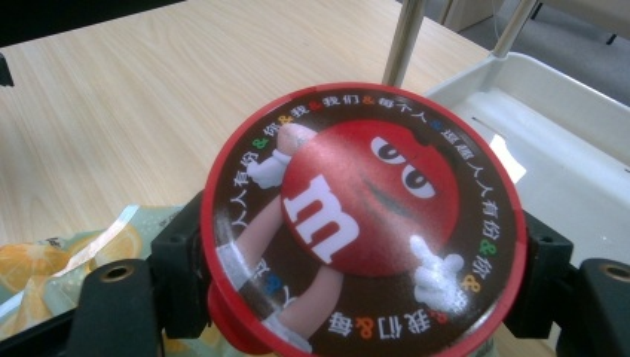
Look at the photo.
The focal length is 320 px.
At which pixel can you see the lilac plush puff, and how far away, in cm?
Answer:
I don't see any lilac plush puff in this image.
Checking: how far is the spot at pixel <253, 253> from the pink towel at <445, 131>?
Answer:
I can't spot any pink towel.
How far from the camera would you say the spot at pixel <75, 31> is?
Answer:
Around 39.9 centimetres.
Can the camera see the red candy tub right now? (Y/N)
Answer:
Y
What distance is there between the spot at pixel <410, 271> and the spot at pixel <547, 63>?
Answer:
That's roughly 213.7 centimetres.
